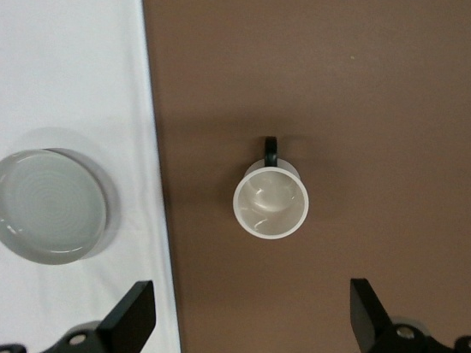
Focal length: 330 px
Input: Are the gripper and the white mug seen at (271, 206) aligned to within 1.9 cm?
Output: Nope.
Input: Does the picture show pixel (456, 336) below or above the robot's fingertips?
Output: Below.
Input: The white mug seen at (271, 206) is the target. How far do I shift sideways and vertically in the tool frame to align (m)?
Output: Right by 0.009 m; down by 0.044 m.
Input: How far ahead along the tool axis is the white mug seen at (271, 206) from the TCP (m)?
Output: Approx. 0.341 m.
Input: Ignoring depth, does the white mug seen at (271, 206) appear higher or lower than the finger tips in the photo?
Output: Higher.
